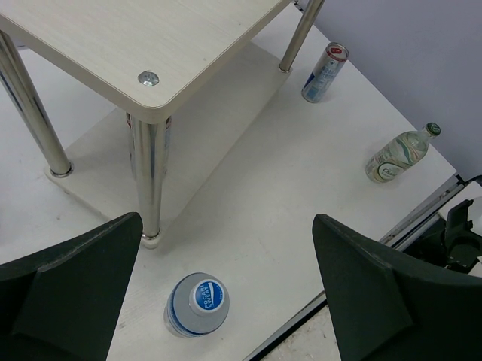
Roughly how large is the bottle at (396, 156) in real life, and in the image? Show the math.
Physical size ≈ 16.6 cm
Endpoints: (367, 176), (439, 128)
Size in pixels = √((439 − 367)² + (176 − 128)²) = 87 px
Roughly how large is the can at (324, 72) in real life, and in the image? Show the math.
Physical size ≈ 13.6 cm
Endpoints: (308, 101), (341, 45)
Size in pixels = √((341 − 308)² + (101 − 45)²) = 65 px
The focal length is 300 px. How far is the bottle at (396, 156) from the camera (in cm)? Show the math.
Depth = focal length × physical size ÷ size in pixels = 300 × 16.6 ÷ 87 = 57.2 cm
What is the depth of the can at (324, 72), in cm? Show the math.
Depth = focal length × physical size ÷ size in pixels = 300 × 13.6 ÷ 65 = 62.8 cm
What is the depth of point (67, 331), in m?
0.086
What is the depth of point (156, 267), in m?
0.455
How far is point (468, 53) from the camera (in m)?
0.645
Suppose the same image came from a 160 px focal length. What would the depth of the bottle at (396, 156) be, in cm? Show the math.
Depth = focal length × physical size ÷ size in pixels = 160 × 16.6 ÷ 87 = 30.5 cm
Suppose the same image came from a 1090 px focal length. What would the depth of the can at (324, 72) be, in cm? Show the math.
Depth = focal length × physical size ÷ size in pixels = 1090 × 13.6 ÷ 65 = 228.1 cm
